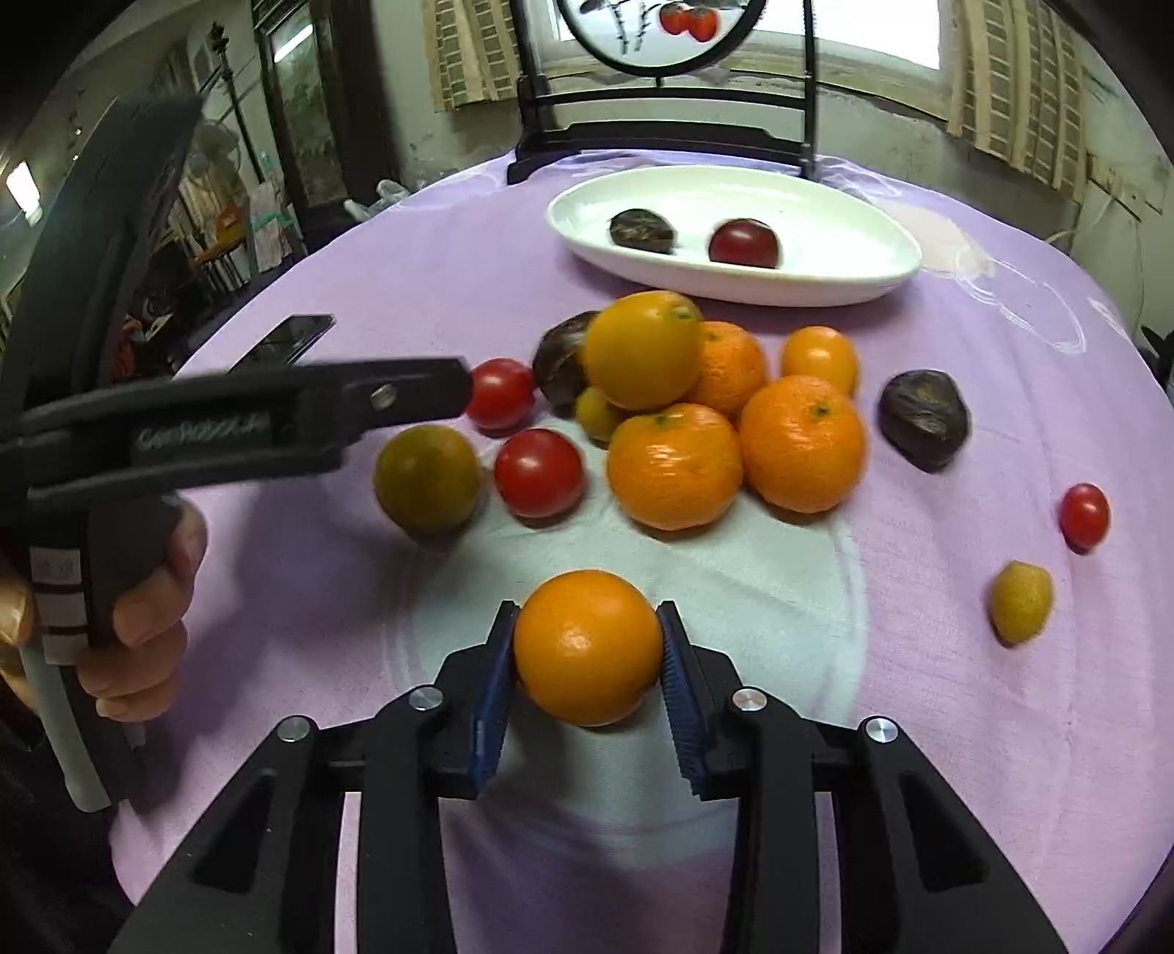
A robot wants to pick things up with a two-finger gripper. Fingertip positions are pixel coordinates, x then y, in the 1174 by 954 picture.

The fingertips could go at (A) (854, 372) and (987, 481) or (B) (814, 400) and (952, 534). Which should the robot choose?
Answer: A

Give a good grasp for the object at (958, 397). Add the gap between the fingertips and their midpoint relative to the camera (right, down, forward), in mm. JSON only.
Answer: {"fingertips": [[858, 386], [978, 467]], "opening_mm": 66, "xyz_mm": [141, -32, 153]}

